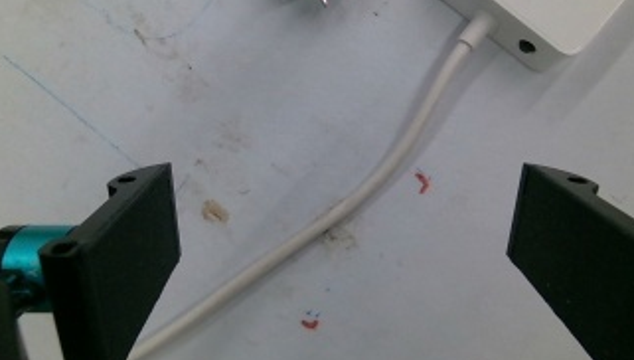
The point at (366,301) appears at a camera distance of 9.1 inches.
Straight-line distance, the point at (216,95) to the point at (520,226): 6.7 inches.
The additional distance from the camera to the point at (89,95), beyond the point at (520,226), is 4.8 inches.
